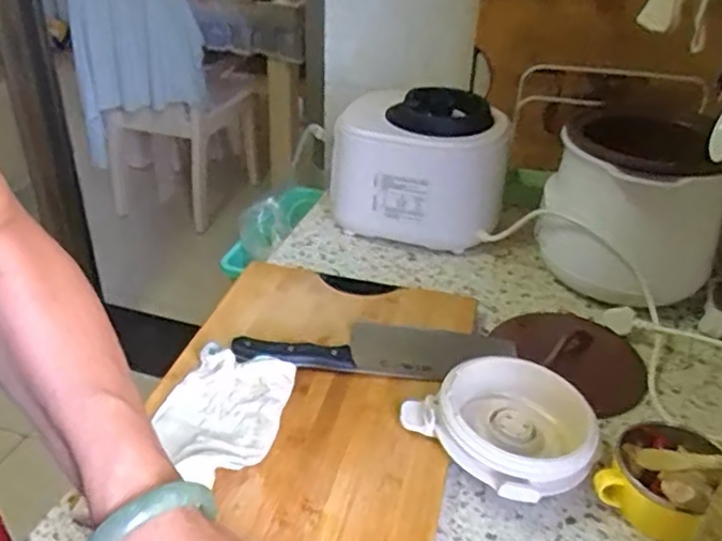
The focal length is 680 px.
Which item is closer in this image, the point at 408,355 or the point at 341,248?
the point at 408,355

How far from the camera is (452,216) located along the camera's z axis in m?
0.895

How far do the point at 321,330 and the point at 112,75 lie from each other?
6.003 ft

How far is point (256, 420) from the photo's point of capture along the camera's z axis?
63.9 cm

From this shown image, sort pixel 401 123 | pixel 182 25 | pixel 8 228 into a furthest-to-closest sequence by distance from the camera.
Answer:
1. pixel 182 25
2. pixel 401 123
3. pixel 8 228

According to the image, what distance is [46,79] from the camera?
1.472 m

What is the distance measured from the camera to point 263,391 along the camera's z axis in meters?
0.665

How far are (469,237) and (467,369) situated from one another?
1.058 feet

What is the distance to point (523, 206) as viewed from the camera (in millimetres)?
1088

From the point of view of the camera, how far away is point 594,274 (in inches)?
32.93

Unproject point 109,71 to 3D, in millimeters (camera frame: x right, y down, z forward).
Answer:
(-835, -663, 2253)

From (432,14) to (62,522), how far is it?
90.9 cm

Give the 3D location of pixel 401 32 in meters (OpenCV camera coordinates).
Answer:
(0.068, -0.398, 1.143)

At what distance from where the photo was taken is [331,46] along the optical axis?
3.939 feet

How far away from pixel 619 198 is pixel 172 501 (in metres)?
0.619

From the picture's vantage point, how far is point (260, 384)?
67.3cm

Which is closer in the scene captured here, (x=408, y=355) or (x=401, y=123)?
(x=408, y=355)

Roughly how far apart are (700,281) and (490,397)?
1.278 feet

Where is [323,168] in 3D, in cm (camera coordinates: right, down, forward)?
(-6.6, -18.0, 120.2)

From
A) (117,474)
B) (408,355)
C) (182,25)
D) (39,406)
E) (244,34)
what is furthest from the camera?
(244,34)

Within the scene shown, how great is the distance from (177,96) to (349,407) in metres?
1.789

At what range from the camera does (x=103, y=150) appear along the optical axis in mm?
2373

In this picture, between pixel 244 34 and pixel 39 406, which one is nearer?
pixel 39 406
